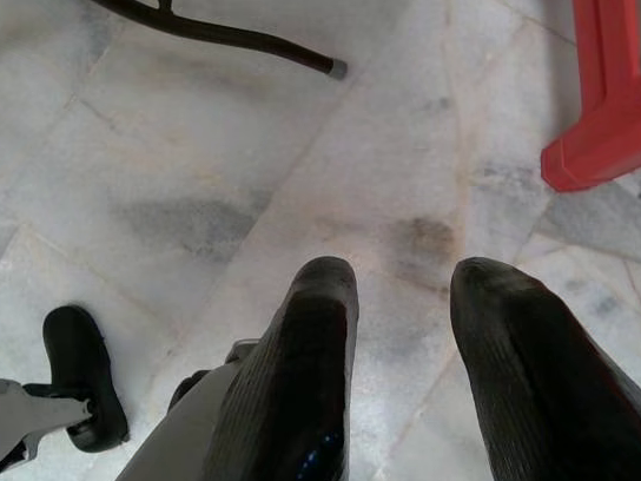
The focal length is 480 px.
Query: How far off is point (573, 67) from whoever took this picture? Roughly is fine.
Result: 66 cm
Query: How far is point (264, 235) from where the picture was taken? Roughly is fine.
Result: 66 cm
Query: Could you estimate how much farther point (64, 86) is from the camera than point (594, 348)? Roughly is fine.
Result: 63 cm
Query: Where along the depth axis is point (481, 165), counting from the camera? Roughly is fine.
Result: 66 cm
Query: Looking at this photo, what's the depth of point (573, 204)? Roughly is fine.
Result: 65 cm
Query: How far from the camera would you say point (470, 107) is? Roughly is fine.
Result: 67 cm
